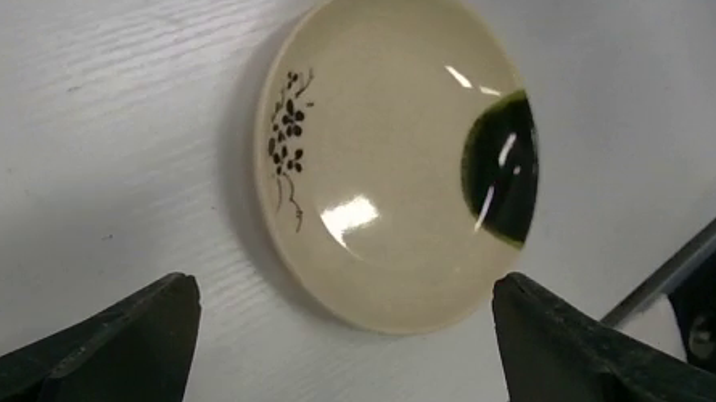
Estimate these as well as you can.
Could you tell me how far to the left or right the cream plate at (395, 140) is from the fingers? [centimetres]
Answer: right by 1.7 cm
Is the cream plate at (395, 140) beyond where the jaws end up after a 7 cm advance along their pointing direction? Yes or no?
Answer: yes
